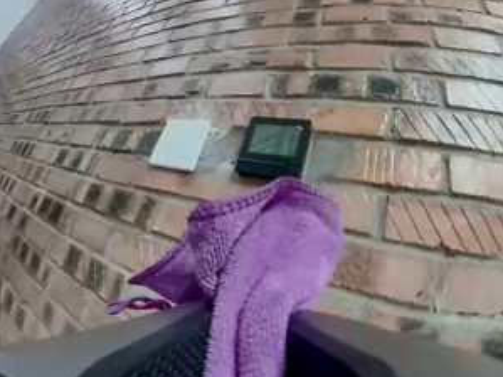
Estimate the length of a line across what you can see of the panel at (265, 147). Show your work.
Physical span ≈ 8.9 cm
Edges: (241, 145), (306, 151)
Apparent span = √((306 - 241)² + (151 - 145)²) = 65 px
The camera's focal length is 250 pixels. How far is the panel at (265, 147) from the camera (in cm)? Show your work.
Distance = focal length × physical span / apparent span = 250 × 8.9 / 65 = 34.2 cm
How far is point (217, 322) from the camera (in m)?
0.087
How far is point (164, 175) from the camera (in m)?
0.398
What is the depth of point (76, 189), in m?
0.480
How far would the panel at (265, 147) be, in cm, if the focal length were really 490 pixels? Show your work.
Distance = focal length × physical span / apparent span = 490 × 8.9 / 65 = 67.1 cm
